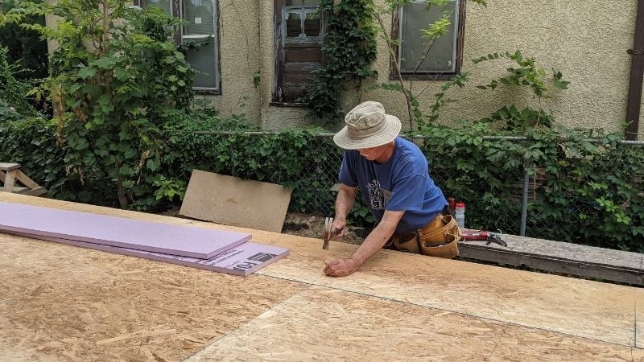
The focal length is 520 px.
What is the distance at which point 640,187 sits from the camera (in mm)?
4641

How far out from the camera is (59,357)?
1615mm

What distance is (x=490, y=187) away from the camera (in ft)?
16.7

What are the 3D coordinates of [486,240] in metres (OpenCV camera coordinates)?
(1.40, 0.51, 4.41)

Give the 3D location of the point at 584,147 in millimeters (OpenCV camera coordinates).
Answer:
(2362, -300, 4652)

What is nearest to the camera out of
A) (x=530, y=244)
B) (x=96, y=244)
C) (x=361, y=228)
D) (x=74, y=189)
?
(x=96, y=244)

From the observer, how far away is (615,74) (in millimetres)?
5594

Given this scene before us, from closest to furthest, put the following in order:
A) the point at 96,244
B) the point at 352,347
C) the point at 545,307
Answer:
the point at 352,347 → the point at 545,307 → the point at 96,244

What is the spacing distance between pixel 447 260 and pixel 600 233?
9.56 feet

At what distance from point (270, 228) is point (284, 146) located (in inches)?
37.5

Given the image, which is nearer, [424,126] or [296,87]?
[424,126]

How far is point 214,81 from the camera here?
319 inches

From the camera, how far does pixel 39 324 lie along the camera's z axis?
1.85 meters

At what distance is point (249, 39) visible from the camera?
7.68 metres

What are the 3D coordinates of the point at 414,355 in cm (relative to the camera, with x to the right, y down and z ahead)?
(29, 54, 161)

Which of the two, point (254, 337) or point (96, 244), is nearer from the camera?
point (254, 337)

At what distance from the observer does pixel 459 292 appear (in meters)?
2.18

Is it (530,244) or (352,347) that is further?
(530,244)

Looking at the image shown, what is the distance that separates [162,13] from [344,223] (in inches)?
179

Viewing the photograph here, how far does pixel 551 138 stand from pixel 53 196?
6063 mm

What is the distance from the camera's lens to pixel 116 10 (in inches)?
232

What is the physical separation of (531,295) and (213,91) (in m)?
6.68

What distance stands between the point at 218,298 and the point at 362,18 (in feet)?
16.7
